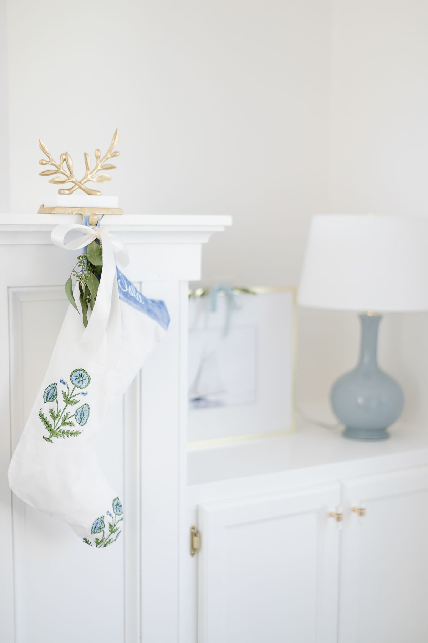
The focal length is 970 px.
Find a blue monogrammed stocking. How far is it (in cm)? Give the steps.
Location: (80, 422)
Opposite edges: (55, 516), (124, 277)
Apparent size = sqrt((124 - 55)^2 + (516 - 277)^2) = 249 px
True size ≈ 39.2 cm
Depth = focal length * true size / apparent size = 970 * 39.2 / 249 = 152.7 cm
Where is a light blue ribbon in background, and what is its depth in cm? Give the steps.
Location: (228, 303)
Opposite edges: (219, 285), (227, 335)
Apparent size = sqrt((227 - 219)^2 + (335 - 285)^2) = 51 px
True size ≈ 10.7 cm
Depth = focal length * true size / apparent size = 970 * 10.7 / 51 = 203.5 cm
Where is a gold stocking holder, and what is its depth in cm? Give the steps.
Location: (69, 177)
Opposite edges: (40, 175), (110, 179)
Apparent size = sqrt((110 - 40)^2 + (179 - 175)^2) = 70 px
True size ≈ 11.5 cm
Depth = focal length * true size / apparent size = 970 * 11.5 / 70 = 159.4 cm
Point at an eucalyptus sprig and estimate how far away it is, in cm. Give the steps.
Location: (86, 279)
Opposite edges: (85, 327), (93, 241)
Apparent size = sqrt((93 - 85)^2 + (327 - 241)^2) = 86 px
True size ≈ 13.7 cm
Depth = focal length * true size / apparent size = 970 * 13.7 / 86 = 154.5 cm
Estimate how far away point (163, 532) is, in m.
1.715
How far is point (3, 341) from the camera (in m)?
1.558
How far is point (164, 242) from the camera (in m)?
1.655
